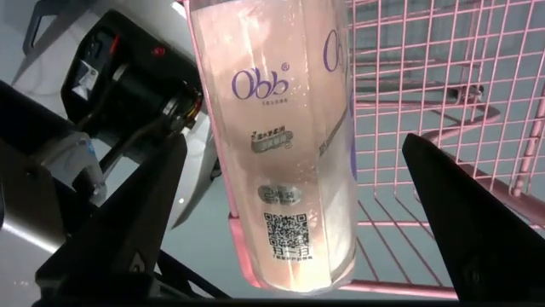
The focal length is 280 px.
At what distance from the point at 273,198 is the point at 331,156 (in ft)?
0.139

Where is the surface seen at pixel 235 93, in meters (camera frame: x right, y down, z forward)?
(-0.020, -0.031, 0.148)

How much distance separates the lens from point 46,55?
2.296 ft

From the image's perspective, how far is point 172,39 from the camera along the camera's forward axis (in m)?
0.655

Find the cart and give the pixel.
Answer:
(451, 77)

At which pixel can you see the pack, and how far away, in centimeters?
(281, 128), 15.0 centimeters

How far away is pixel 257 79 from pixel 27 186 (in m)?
0.227

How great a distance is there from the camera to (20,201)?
0.217 meters

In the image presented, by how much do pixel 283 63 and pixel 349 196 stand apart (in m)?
0.100

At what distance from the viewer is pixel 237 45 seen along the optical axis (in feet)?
0.446

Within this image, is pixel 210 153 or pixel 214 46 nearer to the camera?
pixel 214 46

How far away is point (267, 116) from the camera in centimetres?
14.8

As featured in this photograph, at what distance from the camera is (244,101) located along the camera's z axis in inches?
5.81

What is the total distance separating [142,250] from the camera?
0.093 metres

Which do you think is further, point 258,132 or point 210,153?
point 210,153

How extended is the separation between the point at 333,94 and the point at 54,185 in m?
0.261

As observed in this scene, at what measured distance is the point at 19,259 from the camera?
0.211 m

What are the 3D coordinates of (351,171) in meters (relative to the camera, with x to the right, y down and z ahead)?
(0.052, 0.013, 0.184)

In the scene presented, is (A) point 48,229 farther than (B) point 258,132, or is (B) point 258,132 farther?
(A) point 48,229
